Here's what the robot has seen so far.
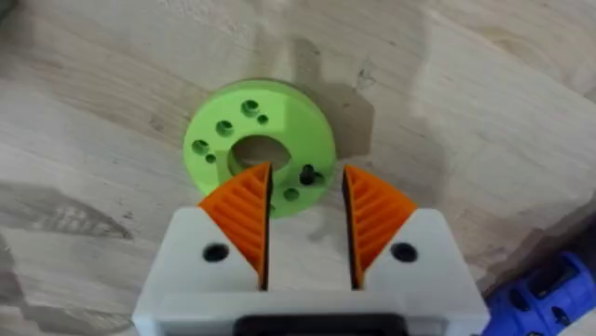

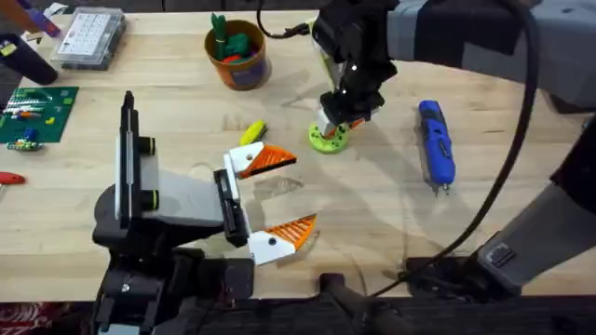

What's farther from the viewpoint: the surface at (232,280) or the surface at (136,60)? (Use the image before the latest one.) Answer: surface at (136,60)
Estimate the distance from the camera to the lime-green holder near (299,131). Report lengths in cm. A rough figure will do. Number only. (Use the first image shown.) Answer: 19
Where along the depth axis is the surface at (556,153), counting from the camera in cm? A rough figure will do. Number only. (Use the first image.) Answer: 22
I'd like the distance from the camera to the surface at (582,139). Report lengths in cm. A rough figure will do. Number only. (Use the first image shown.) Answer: 21
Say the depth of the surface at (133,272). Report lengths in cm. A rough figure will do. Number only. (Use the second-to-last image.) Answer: 28
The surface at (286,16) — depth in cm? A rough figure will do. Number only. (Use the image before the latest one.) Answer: 17
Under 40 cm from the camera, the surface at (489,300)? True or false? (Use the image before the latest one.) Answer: True
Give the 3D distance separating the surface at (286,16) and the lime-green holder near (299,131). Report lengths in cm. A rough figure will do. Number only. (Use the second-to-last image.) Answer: 6
